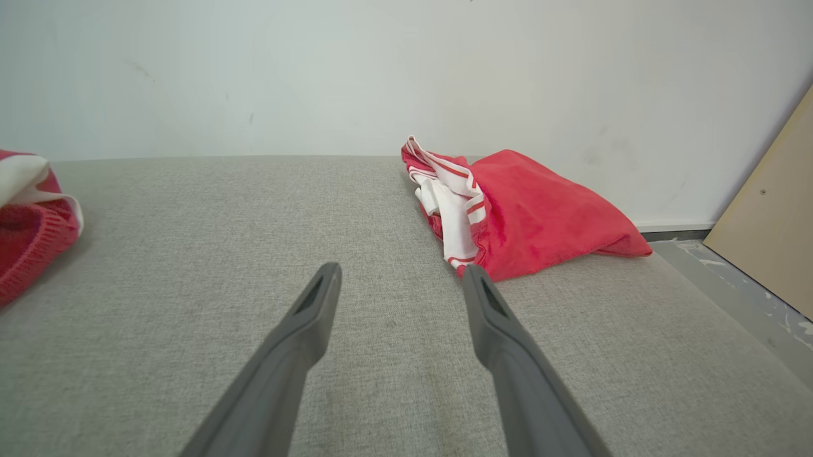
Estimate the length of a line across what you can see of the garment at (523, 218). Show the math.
Real size ≈ 19.4 cm
Opposite edges: (420, 204), (640, 234)
Apparent size = √((640 - 420)² + (234 - 204)²) = 222 px
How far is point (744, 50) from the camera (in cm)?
61.6
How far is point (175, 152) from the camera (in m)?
0.56
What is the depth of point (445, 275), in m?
0.23
